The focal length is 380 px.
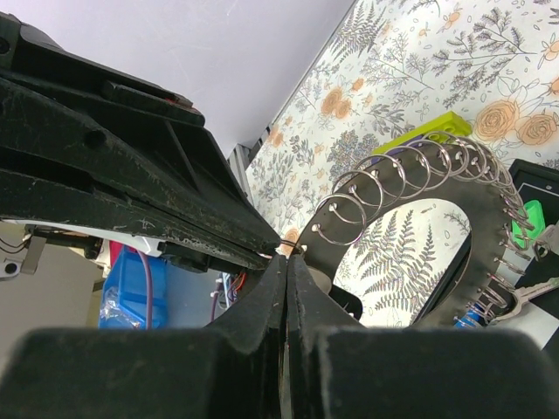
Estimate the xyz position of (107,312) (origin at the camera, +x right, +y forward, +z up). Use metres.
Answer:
(-0.396, 0.877, -0.239)

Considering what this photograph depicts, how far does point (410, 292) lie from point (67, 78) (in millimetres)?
311

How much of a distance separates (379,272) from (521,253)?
5.90 inches

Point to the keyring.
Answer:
(486, 187)

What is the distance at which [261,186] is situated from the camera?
680 mm

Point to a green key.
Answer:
[533, 218]

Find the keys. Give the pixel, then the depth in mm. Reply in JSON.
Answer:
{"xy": [541, 286], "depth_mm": 237}

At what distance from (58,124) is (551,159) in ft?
1.049

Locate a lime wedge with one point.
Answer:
(431, 129)

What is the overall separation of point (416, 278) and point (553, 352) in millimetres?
133

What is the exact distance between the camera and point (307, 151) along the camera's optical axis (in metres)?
0.585

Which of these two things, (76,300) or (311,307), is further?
(76,300)

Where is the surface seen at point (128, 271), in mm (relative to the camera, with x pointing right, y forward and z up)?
(-357, 902, -148)

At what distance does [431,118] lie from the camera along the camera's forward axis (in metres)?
0.395

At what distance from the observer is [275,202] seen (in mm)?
616

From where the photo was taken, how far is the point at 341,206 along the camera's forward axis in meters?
0.159

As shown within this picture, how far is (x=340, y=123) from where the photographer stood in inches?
20.93

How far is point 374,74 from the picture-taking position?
1.649 feet

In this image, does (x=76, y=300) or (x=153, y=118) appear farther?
(x=76, y=300)

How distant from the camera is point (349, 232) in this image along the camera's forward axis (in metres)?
0.162

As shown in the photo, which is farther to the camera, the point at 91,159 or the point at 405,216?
the point at 405,216
